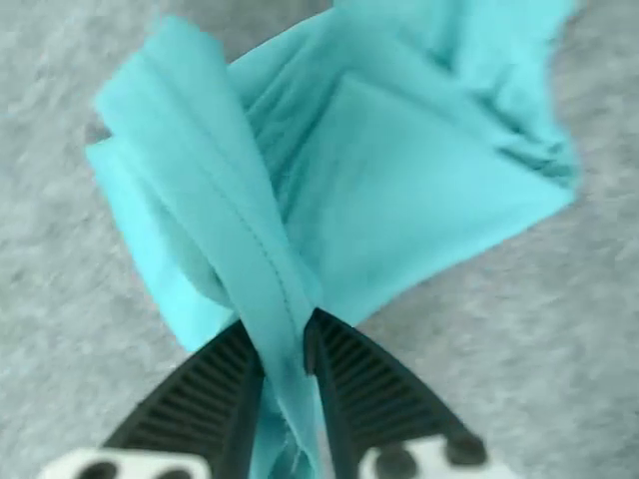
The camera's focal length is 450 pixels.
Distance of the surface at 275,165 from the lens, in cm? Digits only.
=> 17.7
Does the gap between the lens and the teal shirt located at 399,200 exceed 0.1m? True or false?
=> True.
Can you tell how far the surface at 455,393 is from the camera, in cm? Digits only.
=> 22.2
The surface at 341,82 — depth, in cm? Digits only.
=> 16.8
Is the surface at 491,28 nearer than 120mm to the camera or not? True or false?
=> False.
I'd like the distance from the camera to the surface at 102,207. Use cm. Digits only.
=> 20.8
